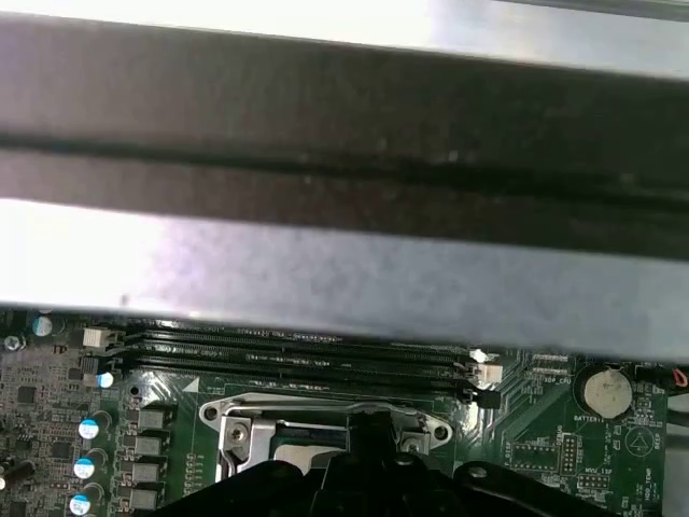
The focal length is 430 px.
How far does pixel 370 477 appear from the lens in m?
0.101

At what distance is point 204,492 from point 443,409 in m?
0.110

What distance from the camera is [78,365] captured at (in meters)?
0.172

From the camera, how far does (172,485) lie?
17.0cm

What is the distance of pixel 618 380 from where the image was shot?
0.566ft

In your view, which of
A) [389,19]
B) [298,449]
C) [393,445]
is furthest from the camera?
[389,19]

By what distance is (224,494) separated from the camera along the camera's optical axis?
0.091 metres

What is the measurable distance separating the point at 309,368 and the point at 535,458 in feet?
0.331

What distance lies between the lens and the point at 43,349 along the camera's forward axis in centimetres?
17.2

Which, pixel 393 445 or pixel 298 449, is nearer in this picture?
pixel 393 445

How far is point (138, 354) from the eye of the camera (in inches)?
6.70

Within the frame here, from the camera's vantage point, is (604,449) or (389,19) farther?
(389,19)

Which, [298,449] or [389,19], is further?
[389,19]

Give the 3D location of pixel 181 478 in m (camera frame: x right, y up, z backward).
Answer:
(-0.065, -0.087, -0.171)

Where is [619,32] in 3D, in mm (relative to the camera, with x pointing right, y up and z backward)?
(136, 113, -208)

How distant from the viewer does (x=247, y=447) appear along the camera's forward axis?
16.8 cm

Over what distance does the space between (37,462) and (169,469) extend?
0.053m

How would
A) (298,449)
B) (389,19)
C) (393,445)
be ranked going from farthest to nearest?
(389,19) → (298,449) → (393,445)

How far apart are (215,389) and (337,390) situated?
0.049m

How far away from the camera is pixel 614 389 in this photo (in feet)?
0.565

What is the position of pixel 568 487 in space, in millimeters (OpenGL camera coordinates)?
(94, -93, -176)

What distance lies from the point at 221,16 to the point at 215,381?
167mm

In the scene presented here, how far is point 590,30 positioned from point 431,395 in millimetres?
192
